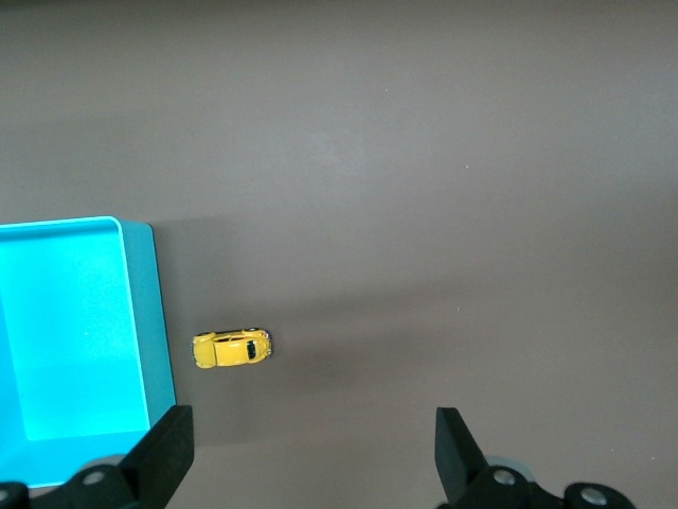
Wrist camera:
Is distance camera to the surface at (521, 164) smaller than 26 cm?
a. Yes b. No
b

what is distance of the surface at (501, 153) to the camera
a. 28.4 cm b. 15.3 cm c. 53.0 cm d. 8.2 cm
c

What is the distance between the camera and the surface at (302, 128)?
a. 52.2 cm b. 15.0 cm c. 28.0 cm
a

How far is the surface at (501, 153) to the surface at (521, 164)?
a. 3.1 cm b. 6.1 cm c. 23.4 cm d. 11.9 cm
a

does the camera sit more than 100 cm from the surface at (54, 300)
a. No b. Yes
a

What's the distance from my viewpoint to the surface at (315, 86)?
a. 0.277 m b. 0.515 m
b

